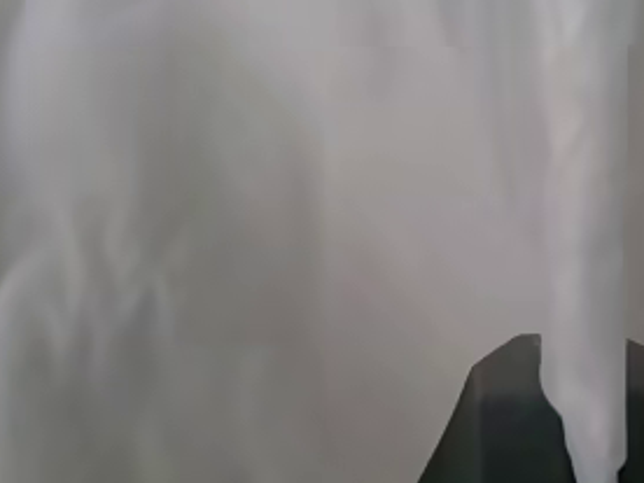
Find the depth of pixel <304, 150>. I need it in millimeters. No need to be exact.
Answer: 138
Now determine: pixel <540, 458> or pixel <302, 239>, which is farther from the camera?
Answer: pixel <302, 239>
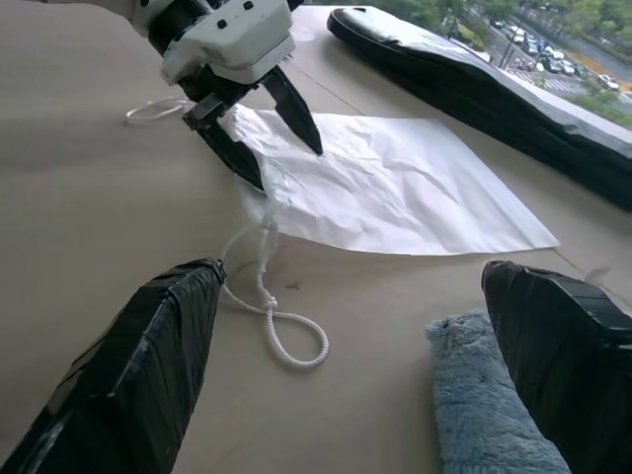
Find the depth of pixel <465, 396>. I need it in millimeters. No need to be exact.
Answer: 166
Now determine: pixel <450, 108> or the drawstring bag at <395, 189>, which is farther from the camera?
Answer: pixel <450, 108>
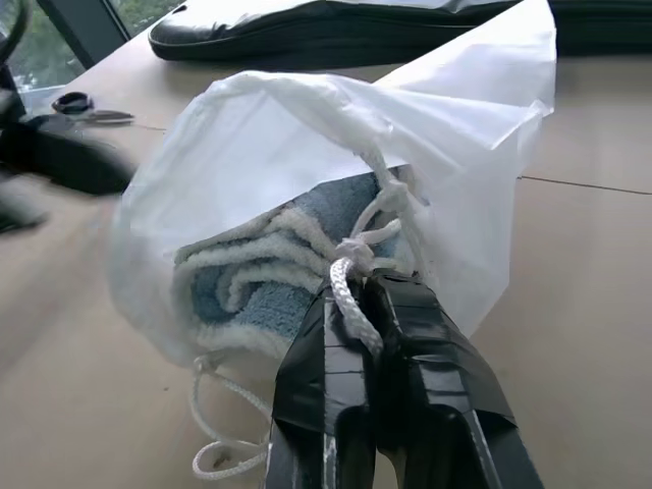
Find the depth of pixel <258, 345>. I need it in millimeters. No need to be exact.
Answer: 106
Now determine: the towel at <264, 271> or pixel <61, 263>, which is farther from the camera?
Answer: pixel <61, 263>
